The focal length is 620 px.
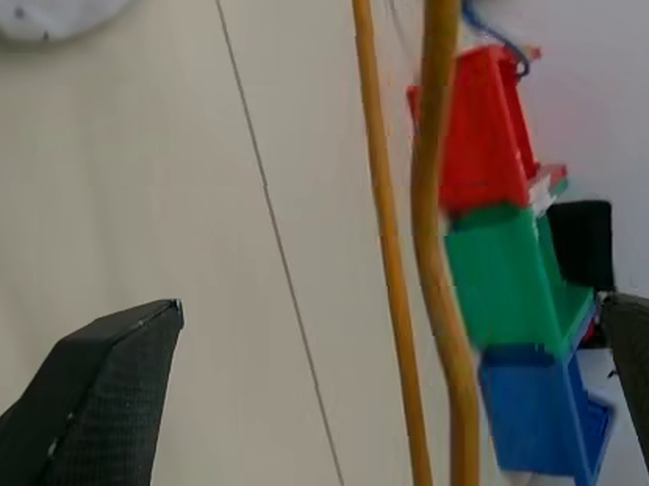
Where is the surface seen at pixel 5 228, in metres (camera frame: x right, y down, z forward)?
(-0.104, -0.005, 0.202)

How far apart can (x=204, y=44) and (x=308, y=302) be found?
0.147 m

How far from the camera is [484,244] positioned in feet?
1.693

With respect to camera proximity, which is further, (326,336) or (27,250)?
(326,336)

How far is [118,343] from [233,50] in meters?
0.274

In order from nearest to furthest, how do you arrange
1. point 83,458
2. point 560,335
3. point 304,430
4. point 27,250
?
point 83,458 < point 27,250 < point 304,430 < point 560,335

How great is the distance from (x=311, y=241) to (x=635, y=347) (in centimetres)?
27.8

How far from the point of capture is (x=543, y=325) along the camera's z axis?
20.11 inches

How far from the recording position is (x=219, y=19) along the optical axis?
1.045ft

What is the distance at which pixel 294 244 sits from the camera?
34.6 centimetres

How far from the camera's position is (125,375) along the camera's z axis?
7.8 cm

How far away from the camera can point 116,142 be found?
24.6 cm

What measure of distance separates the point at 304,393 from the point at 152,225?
0.431ft

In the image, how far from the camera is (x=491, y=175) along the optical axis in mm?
497

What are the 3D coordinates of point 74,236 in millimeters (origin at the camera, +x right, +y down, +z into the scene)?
(-90, -2, 223)

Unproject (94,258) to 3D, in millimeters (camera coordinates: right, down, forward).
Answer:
(-85, 6, 229)

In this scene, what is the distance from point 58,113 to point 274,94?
0.149m

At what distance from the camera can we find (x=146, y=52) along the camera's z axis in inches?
10.56

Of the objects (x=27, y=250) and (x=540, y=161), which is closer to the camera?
(x=27, y=250)

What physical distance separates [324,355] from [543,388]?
262 mm

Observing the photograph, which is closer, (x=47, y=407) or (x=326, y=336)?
(x=47, y=407)

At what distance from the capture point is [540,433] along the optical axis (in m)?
0.541

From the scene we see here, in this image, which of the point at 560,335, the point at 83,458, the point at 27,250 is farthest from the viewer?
the point at 560,335
